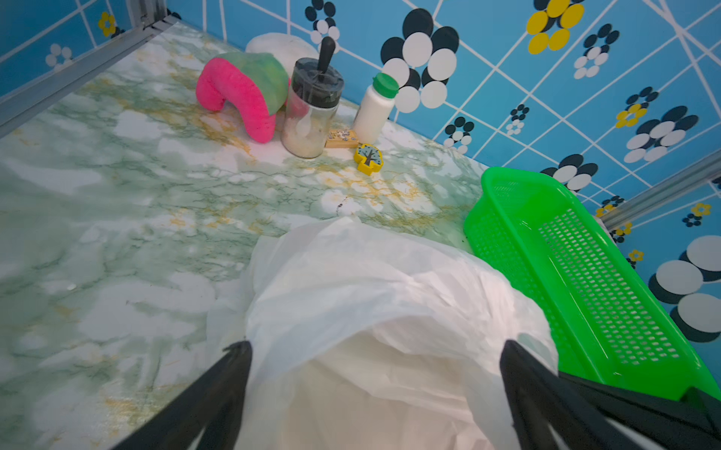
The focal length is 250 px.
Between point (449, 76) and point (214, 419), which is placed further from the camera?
point (449, 76)

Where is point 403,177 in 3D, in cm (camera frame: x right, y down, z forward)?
(5.6, -5.7, 45.6)

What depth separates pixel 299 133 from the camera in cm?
34.3

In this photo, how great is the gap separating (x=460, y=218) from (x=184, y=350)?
42.0 centimetres

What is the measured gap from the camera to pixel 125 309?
203 mm

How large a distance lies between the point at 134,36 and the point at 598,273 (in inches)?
33.78

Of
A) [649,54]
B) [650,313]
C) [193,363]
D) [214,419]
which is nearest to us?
[214,419]

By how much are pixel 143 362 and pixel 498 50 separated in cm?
63.7

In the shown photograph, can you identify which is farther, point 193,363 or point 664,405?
point 193,363

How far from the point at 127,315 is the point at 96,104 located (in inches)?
9.47

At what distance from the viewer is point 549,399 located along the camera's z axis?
2.64 inches

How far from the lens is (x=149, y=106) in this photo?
314 millimetres

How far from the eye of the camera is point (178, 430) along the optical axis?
5.7 cm

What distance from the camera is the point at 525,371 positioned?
78 millimetres

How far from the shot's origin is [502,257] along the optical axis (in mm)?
363

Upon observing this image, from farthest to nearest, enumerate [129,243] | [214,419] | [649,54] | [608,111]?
[608,111] → [649,54] → [129,243] → [214,419]

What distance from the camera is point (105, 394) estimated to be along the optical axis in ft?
0.577

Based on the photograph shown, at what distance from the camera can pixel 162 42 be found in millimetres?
382

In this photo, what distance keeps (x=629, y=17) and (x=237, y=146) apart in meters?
0.671

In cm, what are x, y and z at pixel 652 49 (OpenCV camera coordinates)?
(51.9, -28.2, 46.4)

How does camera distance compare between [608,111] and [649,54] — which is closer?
[649,54]

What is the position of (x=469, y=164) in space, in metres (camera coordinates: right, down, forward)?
(0.227, -0.102, 0.589)

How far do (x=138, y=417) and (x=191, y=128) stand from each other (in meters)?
0.284
